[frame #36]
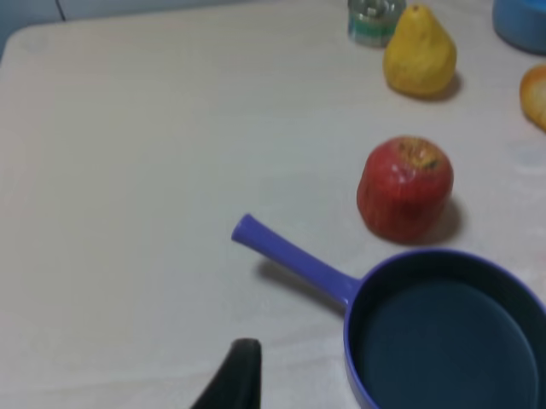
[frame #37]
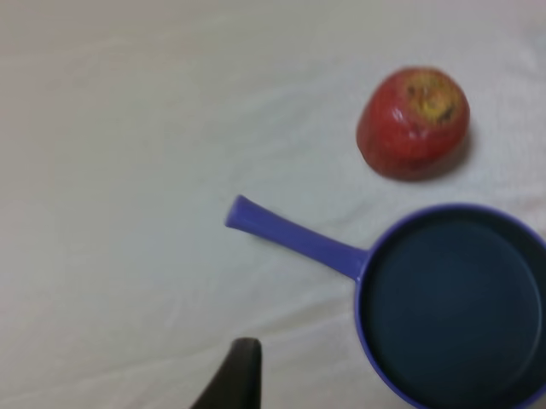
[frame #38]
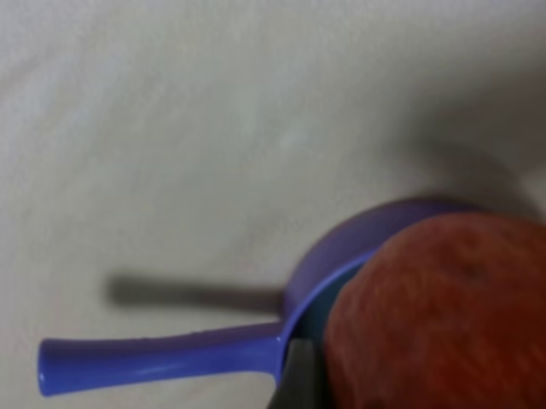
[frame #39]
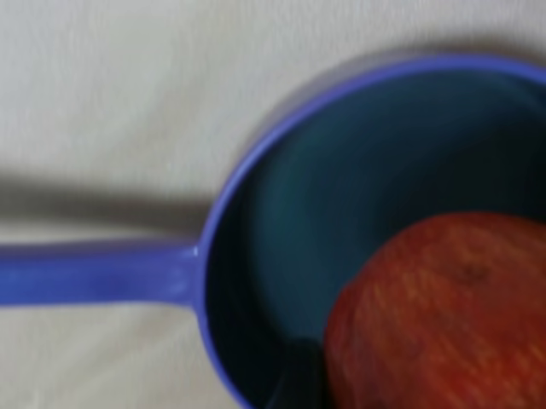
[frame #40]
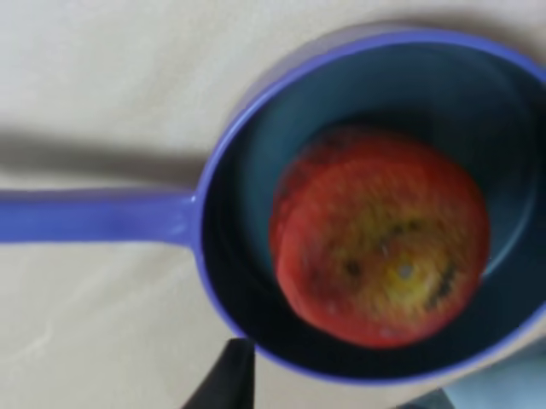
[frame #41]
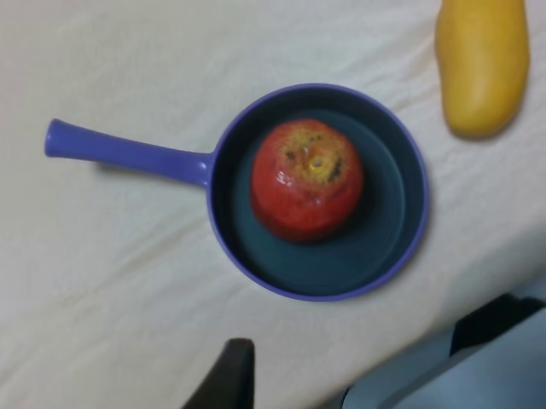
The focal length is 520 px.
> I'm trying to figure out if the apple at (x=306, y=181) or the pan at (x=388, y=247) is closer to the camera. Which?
The apple.
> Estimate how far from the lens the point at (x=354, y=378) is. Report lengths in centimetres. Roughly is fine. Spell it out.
Thirty-five centimetres.
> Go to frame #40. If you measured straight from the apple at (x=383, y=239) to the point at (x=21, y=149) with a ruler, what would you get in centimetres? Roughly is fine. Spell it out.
Fourteen centimetres.
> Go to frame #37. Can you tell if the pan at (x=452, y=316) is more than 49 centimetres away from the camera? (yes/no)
No.
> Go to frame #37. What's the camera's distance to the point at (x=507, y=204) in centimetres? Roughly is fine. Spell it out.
Thirty-nine centimetres.
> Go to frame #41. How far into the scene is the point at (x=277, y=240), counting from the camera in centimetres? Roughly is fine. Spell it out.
Thirty-five centimetres.
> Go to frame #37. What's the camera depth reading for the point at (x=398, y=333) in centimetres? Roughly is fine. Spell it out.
Thirty-seven centimetres.
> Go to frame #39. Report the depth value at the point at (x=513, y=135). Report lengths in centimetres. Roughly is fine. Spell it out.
Seventeen centimetres.
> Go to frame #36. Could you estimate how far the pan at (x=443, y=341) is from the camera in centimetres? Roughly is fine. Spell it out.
Thirty-seven centimetres.
